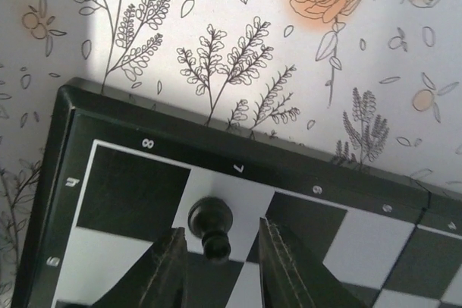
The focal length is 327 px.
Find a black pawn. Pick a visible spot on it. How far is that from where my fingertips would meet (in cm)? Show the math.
Where the fingertips would meet: at (230, 244), depth ~ 9.5 cm
Black pawn: at (211, 225), depth ~ 10.7 cm
Forward = object depth - fingertip depth = 10.7 - 9.5 = 1.2 cm
Right of the fingertips ~ -0.6 cm
Down from the fingertips ~ -0.2 cm
Straight-line distance = sqrt(forward**2 + right**2 + down**2) = sqrt(1.2**2 + (-0.6)**2 + (-0.2)**2) = 1.4 cm
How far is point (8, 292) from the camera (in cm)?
13.3
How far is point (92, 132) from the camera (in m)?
0.102
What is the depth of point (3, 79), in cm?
10.9
